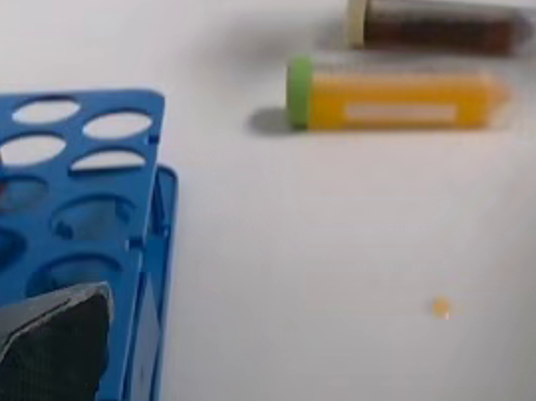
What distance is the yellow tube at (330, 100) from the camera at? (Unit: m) 0.387
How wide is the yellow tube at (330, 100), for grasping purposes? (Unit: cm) 3.1
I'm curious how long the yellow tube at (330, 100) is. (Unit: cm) 11.0
